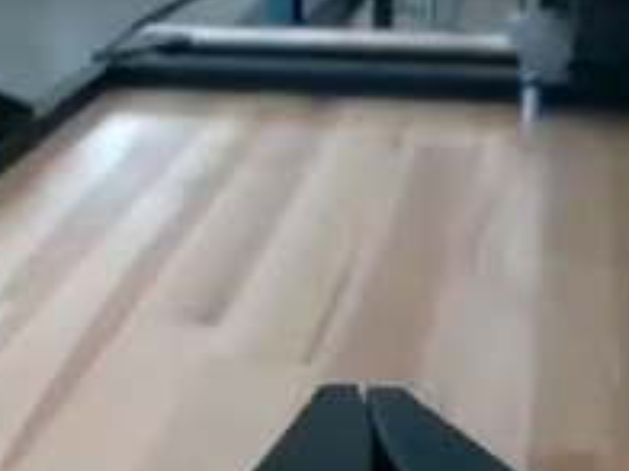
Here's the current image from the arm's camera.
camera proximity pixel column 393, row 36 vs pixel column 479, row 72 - Pixel column 479, row 72
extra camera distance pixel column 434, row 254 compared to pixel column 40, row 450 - 0.14 m
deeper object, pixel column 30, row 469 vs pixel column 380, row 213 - Pixel column 380, row 213
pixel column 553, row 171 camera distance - 0.61 m
